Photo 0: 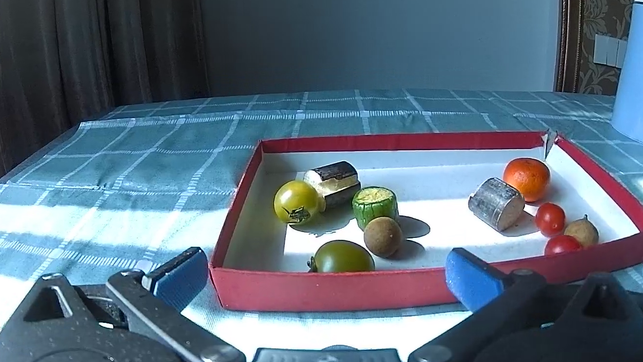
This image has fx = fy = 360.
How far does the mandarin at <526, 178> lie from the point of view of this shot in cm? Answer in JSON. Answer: {"result_cm": 27.6}
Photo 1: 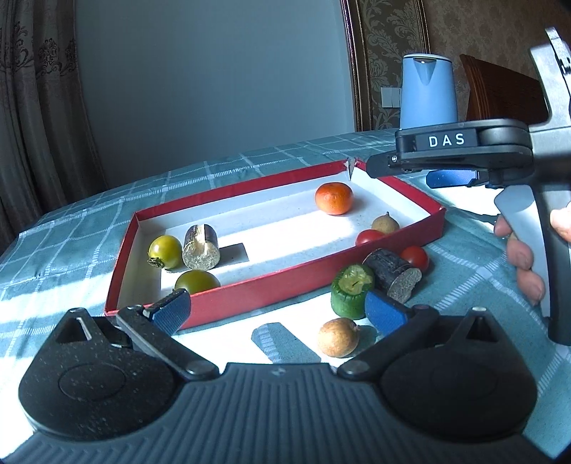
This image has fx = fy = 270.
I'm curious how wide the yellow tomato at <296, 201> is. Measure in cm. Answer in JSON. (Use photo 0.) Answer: {"result_cm": 3.5}
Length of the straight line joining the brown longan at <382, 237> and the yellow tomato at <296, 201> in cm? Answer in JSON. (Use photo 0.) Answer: {"result_cm": 7.3}
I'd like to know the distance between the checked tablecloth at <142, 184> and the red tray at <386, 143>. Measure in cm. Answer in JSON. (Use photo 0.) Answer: {"result_cm": 25.1}
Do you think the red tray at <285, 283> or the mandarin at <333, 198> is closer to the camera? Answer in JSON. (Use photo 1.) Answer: {"result": "red tray"}
